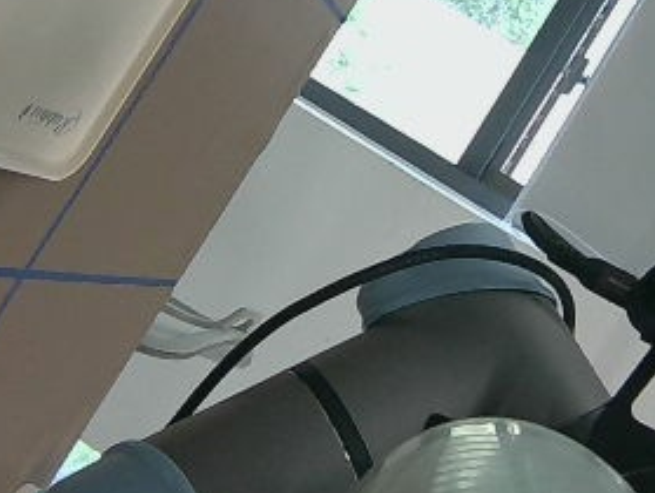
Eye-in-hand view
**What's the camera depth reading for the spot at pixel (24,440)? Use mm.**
1265

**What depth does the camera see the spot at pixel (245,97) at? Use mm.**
1226

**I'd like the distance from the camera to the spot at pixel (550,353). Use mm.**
467

